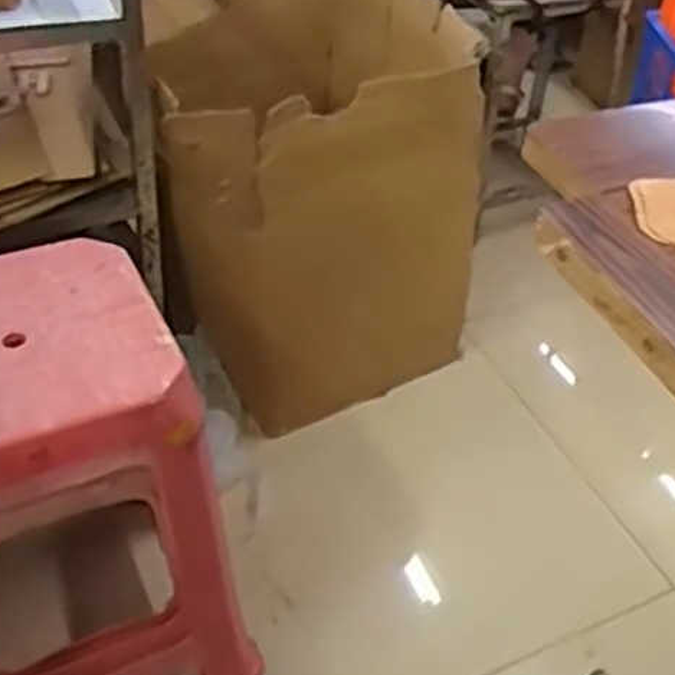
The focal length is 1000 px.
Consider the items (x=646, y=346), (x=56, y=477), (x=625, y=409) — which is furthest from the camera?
(x=625, y=409)

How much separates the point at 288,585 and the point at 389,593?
0.149m

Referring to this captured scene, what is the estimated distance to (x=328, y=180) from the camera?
1264 mm

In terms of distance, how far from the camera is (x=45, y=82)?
4.368 feet

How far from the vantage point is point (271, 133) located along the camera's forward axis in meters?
1.192

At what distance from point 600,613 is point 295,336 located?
55.1 cm

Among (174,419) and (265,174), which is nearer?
(174,419)

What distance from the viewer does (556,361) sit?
179.8 cm

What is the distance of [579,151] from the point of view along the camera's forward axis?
0.735 m

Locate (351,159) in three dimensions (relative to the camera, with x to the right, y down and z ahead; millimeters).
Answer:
(18, -227, 1258)

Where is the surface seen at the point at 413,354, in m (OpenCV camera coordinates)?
(0.118, 0.026, 1.541)

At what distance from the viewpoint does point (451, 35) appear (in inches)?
57.55

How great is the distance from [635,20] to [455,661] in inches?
47.75

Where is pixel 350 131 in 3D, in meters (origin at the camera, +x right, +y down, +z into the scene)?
(0.016, -0.258, 1.237)

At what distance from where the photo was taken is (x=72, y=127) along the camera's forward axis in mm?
1423

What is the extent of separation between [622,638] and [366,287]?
22.44 inches

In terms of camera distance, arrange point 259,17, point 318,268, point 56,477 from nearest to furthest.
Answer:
point 56,477 < point 318,268 < point 259,17

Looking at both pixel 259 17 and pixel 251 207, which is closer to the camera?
pixel 251 207

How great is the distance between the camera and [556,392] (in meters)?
1.822

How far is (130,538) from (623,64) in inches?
50.00

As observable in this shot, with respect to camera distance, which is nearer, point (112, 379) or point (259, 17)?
point (112, 379)

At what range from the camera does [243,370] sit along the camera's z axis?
145.2 cm

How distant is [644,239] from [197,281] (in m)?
0.813
